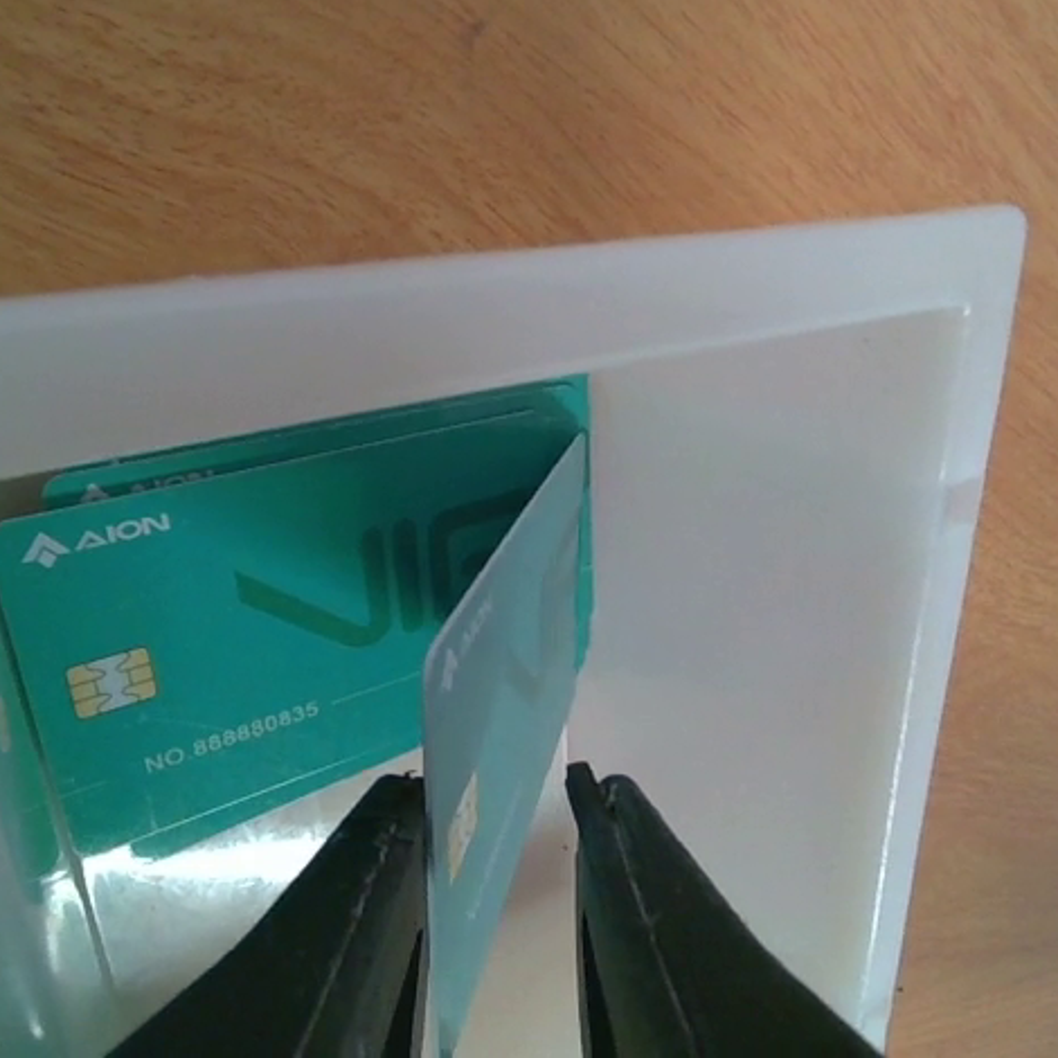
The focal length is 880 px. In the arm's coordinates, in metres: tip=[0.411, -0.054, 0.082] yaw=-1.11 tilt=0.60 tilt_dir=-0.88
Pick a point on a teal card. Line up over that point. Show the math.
Teal card: at (223, 635)
Where the gripper would land: (314, 629)
Gap right in the image: about -0.014 m
Gap up in the image: about 0.003 m
Image right, in the arm's axes = (cos(yaw), sin(yaw)) = (cos(-1.11), sin(-1.11)) = (0.445, -0.896)
Image up, in the arm's axes = (-sin(yaw), cos(yaw)) = (0.896, 0.445)
Move = gap right * image right + gap up * image up = -0.014 * (0.445, -0.896) + 0.003 * (0.896, 0.445) = (-0.004, 0.014) m
Target = tip + move = (0.411, -0.054) + (-0.004, 0.014) = (0.407, -0.040) m
Length of the move = sqrt((-0.004)^2 + 0.014^2) = 0.015 m
Lined up before moving (within 0.02 m)? 0.015 < 0.02, so yes
